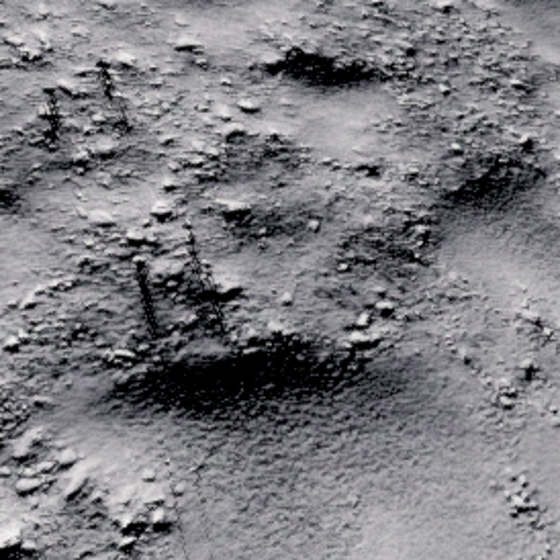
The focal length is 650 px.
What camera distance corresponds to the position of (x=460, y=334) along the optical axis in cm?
286

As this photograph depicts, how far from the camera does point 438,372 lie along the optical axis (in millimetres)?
2725

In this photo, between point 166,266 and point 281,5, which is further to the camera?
point 281,5

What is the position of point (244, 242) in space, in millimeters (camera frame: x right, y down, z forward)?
(-144, -180, 2853)

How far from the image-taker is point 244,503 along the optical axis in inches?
89.8

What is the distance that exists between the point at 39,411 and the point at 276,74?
2.12 m

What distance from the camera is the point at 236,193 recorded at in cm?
299

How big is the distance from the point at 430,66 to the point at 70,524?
316cm

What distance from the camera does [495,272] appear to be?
3.11 meters

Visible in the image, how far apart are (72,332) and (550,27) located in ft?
13.6

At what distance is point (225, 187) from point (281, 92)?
2.55ft

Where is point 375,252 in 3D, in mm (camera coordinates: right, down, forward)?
(446, -142, 2998)

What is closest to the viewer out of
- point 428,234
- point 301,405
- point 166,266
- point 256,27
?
point 301,405

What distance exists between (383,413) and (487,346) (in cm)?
63

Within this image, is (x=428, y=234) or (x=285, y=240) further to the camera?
(x=428, y=234)

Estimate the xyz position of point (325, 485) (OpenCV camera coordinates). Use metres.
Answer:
(0.17, 0.68, 2.37)

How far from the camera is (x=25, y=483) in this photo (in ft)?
7.12

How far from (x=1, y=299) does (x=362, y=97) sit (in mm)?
2152

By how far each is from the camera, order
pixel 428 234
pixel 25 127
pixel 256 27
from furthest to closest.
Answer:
pixel 256 27 → pixel 428 234 → pixel 25 127

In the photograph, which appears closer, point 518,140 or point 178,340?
point 178,340

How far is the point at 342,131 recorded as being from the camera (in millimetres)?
3395

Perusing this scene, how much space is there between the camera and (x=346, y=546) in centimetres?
228

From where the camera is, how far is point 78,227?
2694mm
